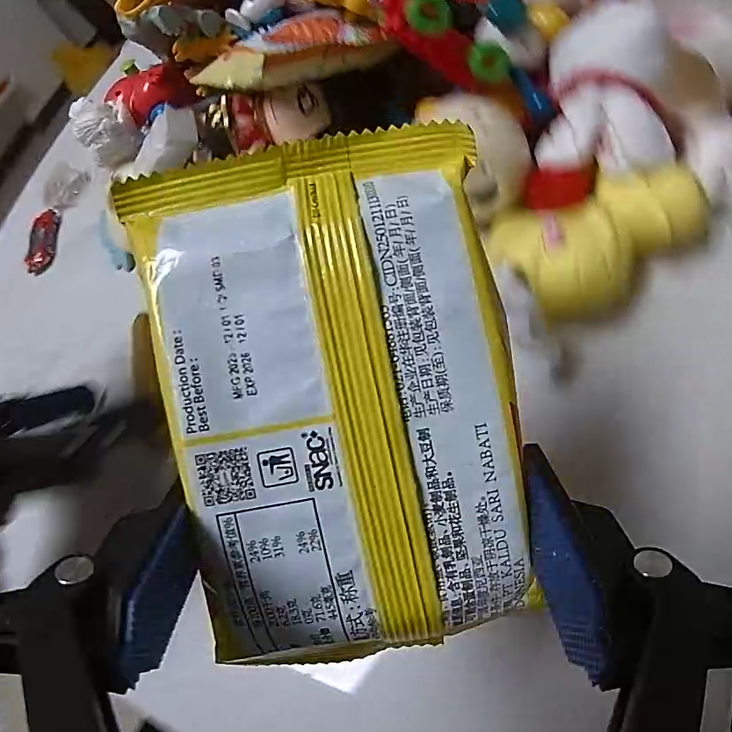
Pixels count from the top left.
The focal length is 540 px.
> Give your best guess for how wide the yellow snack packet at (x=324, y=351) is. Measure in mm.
68 millimeters
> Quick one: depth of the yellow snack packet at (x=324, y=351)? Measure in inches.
4.0 inches
